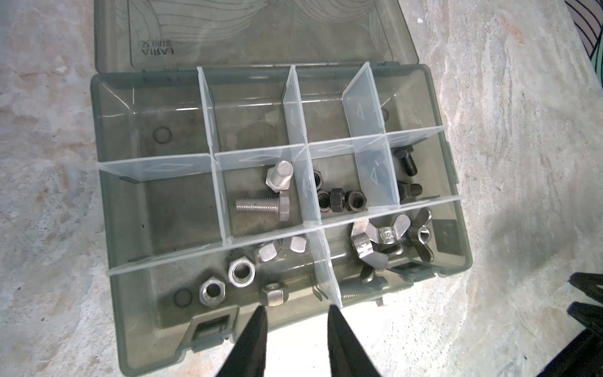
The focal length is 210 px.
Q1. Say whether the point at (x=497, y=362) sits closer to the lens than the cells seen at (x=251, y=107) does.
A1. nope

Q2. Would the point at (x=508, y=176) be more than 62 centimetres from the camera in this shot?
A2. nope

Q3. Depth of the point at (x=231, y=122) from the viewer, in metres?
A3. The camera is 0.213 metres from the point at (x=231, y=122).

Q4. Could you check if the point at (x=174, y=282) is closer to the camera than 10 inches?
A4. yep

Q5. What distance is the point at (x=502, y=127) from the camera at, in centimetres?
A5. That's 29.7 centimetres.

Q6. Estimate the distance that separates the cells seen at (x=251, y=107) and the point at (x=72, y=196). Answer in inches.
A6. About 6.8 inches, straight-line.

